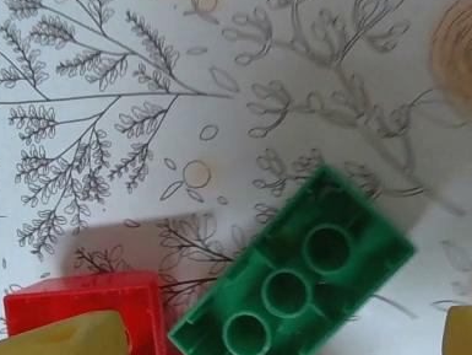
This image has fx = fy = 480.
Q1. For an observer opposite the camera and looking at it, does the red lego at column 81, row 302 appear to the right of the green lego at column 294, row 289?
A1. Yes.

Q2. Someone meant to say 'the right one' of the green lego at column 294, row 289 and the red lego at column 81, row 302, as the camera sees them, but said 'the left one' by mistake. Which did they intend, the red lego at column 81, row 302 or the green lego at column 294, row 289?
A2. The green lego.

